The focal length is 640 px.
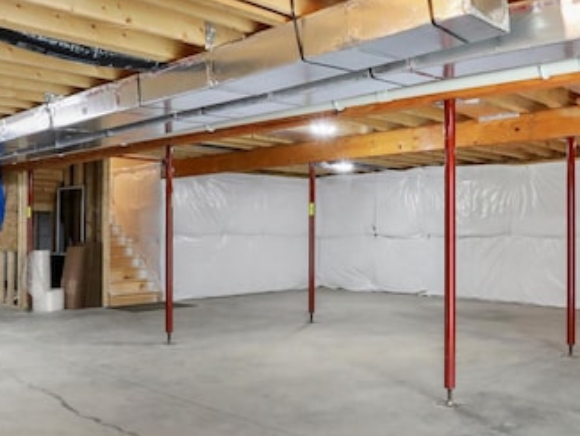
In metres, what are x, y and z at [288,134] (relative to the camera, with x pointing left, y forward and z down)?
(0.02, 6.84, -0.89)

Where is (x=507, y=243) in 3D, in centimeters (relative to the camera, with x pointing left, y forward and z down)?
(-295, 860, 35)

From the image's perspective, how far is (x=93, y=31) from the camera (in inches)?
129

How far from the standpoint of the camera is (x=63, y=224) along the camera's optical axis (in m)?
9.08

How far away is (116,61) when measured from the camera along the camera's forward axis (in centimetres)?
364

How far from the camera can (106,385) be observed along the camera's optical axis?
4.11 meters

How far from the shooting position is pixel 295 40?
2917 mm

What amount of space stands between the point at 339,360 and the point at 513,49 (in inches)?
113

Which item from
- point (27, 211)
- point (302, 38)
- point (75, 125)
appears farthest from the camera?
point (27, 211)

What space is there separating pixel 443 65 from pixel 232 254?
6780 millimetres

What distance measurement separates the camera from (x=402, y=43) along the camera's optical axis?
2613 millimetres

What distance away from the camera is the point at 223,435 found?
10.3 ft

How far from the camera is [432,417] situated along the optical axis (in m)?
3.43

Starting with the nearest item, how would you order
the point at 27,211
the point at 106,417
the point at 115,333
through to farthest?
the point at 106,417 < the point at 115,333 < the point at 27,211

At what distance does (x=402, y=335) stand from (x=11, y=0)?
173 inches

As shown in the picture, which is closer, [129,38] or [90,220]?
[129,38]

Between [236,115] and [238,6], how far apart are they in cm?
140

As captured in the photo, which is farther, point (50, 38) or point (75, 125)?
point (75, 125)

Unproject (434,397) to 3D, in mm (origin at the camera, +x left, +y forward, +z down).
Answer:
(-869, 3812, 1077)

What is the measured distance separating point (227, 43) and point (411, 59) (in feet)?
3.12

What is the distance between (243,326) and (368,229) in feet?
13.2

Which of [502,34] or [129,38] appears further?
[129,38]

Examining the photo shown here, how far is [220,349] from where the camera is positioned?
17.5 ft
